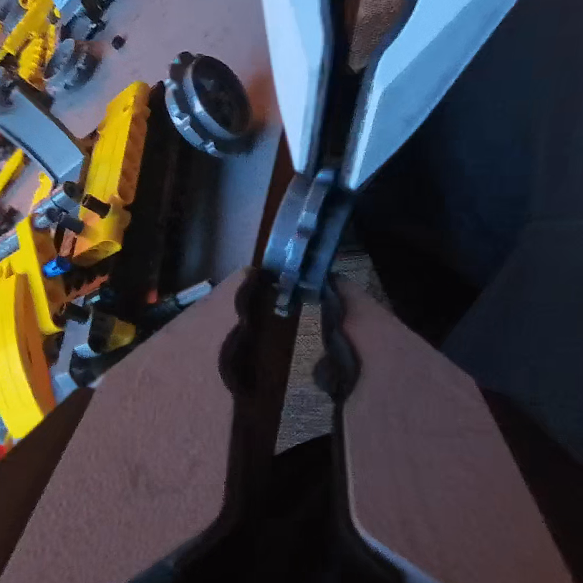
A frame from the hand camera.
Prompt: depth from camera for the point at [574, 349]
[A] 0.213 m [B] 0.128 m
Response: [A]

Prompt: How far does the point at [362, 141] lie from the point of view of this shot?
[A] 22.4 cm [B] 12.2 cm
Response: [B]

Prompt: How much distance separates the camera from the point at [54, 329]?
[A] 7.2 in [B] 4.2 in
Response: [A]

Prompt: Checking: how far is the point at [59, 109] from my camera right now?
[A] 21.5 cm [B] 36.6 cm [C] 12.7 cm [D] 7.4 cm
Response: [B]

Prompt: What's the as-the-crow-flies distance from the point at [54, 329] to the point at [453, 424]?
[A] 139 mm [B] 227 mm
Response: [A]

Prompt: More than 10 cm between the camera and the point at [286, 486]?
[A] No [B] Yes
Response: [B]

